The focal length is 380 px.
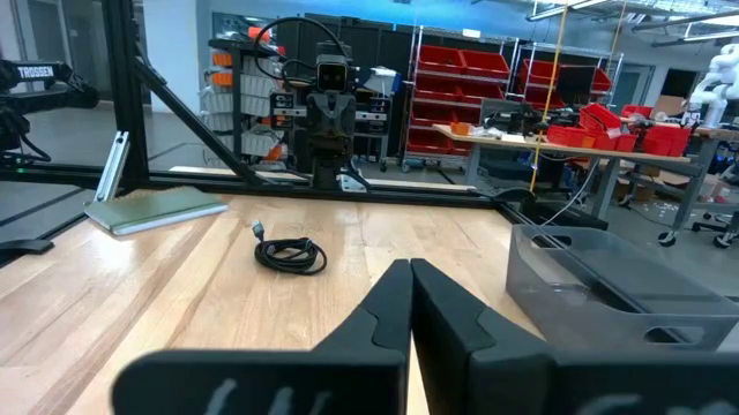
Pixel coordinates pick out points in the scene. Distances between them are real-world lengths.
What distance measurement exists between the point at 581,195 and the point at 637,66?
2.774 m

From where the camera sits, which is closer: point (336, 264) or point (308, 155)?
point (336, 264)

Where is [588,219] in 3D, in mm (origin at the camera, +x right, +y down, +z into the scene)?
(1705, 78, 2897)

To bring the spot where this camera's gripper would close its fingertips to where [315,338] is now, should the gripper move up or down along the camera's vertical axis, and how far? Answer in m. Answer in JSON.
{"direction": "down", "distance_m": 0.105}

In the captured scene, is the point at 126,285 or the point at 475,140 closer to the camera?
the point at 126,285

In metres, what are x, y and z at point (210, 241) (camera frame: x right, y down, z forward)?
(-0.227, 0.045, 0.528)

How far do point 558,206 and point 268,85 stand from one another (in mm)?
2536

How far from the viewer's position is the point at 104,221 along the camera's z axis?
1.747 ft

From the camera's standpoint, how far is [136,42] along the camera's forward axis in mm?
626

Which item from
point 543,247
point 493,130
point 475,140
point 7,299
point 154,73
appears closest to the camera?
point 7,299

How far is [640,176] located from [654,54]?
8.232 feet

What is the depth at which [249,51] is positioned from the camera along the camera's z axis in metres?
2.500

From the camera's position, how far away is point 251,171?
72.3 centimetres

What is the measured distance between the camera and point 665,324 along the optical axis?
0.296 m

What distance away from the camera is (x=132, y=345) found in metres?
0.323

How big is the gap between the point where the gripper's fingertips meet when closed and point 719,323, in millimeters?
354

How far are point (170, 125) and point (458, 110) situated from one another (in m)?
3.958

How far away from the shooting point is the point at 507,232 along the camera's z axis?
0.674 m

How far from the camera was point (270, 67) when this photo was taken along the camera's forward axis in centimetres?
265.0

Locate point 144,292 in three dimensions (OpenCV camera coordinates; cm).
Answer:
(-24.4, 8.9, 40.0)

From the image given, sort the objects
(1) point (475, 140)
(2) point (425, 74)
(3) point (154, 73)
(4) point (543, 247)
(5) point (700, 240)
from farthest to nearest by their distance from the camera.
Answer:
(2) point (425, 74), (5) point (700, 240), (1) point (475, 140), (3) point (154, 73), (4) point (543, 247)

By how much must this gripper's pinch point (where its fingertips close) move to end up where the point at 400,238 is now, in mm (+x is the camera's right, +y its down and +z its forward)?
(37, 28, 497)

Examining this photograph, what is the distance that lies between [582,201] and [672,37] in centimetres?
323.8

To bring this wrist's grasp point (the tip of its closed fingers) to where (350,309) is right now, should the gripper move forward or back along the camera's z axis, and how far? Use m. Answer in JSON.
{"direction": "forward", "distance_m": 0.297}

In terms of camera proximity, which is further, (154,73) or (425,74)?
(425,74)

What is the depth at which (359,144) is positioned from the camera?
4819 mm

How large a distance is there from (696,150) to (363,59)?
334.2 cm
